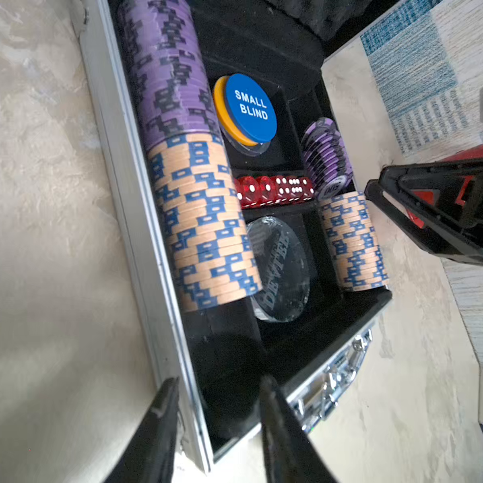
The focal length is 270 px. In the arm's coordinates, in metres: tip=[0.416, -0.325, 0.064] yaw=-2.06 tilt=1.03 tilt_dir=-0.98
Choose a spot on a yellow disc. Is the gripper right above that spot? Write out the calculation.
Yellow disc: at (245, 141)
Going straight down, the gripper lands at: (168, 379)
Gap right in the image ≈ 0.032 m
Gap up in the image ≈ 0.129 m
Image right, in the arm's axes = (cos(yaw), sin(yaw)) = (cos(-2.06), sin(-2.06)) = (-0.470, -0.883)
Image up, in the arm's axes = (-sin(yaw), cos(yaw)) = (0.883, -0.470)
Move = gap right × image right + gap up × image up = 0.032 × (-0.470, -0.883) + 0.129 × (0.883, -0.470) = (0.099, -0.089) m
New position = tip + move = (0.416, -0.325) + (0.099, -0.089) = (0.515, -0.414) m
Distance to move = √(0.099² + (-0.089)²) = 0.133 m
Lined up (within 0.02 m)? 0.133 ≥ 0.02, so no
